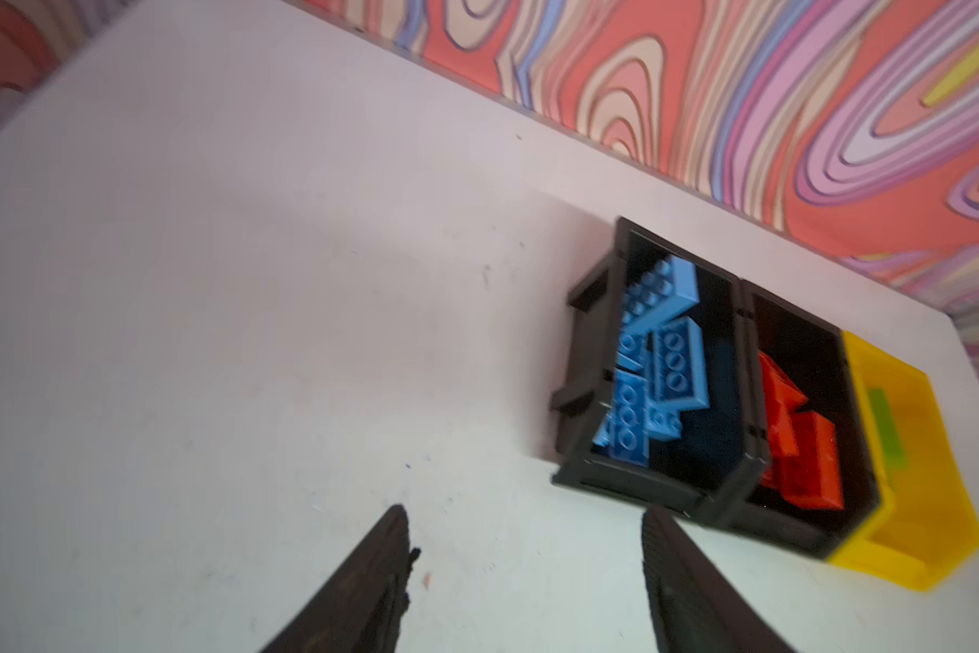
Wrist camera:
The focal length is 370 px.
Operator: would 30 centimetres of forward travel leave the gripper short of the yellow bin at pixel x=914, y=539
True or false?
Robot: False
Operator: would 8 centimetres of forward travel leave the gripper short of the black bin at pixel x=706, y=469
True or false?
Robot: True
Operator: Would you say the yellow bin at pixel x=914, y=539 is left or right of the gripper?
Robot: Right.
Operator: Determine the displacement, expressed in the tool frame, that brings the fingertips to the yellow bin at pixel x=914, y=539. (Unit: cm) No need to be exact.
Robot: It's 35 centimetres right, 23 centimetres down and 15 centimetres forward in the gripper's frame.
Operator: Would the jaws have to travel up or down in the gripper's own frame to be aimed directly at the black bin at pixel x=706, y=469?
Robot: In the gripper's frame, pointing straight at the black bin at pixel x=706, y=469 requires the gripper to move down.
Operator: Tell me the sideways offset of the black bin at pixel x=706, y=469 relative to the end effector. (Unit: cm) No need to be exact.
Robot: Approximately 13 centimetres right.
